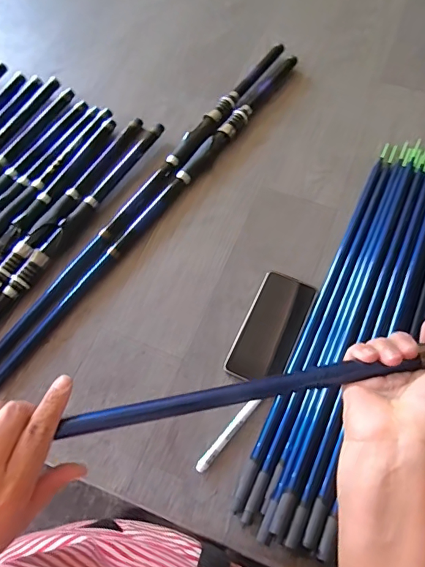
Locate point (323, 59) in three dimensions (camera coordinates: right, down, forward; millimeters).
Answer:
(209, -421, 844)

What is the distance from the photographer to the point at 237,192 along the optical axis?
709mm

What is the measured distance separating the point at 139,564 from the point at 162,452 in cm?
20.6

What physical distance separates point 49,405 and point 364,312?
42.7cm

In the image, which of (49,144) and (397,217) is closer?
(397,217)

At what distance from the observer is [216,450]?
1.757 ft

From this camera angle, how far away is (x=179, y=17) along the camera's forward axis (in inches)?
36.08

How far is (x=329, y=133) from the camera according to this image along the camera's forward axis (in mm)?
769

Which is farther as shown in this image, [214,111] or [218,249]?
[214,111]

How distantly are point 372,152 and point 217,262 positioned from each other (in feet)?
1.087

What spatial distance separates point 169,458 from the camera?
0.537 meters

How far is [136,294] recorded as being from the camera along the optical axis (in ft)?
2.088

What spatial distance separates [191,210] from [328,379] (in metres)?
0.430

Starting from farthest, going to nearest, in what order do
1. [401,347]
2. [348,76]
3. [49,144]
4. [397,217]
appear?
[348,76], [49,144], [397,217], [401,347]

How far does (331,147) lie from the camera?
0.756m

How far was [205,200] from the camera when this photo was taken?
2.304 ft

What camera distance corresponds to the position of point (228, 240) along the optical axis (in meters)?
0.671

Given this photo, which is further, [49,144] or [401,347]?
[49,144]

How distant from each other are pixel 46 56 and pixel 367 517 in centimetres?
91.6

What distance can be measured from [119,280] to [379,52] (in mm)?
653

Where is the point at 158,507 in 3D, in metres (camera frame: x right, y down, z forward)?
(-0.062, 0.259, 0.518)

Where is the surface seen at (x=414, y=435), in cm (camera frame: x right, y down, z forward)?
(11.5, 8.7, 25.7)

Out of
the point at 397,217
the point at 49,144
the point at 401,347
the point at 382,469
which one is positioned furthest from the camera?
the point at 49,144
